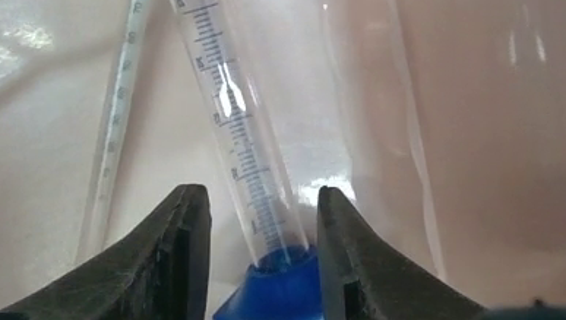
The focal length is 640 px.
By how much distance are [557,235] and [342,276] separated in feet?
0.231

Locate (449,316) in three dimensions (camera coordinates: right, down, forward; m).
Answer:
(0.019, 0.018, 0.074)

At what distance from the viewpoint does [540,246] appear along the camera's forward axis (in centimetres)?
15.0

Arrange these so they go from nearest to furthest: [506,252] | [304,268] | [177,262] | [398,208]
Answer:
[177,262] → [506,252] → [304,268] → [398,208]

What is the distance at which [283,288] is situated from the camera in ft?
0.682

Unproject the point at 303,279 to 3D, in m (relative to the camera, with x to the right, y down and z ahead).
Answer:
(0.007, 0.039, 0.209)

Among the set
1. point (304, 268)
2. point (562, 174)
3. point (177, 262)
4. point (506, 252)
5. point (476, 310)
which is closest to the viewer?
point (476, 310)

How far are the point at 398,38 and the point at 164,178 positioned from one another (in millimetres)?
97

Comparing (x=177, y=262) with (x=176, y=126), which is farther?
(x=176, y=126)

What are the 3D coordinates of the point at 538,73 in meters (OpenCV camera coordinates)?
(0.051, -0.017, 0.126)

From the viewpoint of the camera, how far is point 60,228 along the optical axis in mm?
231

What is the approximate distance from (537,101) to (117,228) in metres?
0.157

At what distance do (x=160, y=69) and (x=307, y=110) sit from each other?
0.054m

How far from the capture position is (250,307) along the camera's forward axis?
20.6cm

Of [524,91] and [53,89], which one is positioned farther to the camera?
[53,89]

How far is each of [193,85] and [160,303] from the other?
0.458 ft

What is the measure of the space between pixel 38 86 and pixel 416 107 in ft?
0.432

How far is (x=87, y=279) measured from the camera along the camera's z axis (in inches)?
3.55

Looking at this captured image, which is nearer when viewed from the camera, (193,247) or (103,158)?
(193,247)

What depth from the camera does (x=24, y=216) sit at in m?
0.228

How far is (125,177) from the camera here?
0.229 m

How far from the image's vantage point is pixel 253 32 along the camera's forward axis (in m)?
0.221

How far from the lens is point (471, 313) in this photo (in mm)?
75
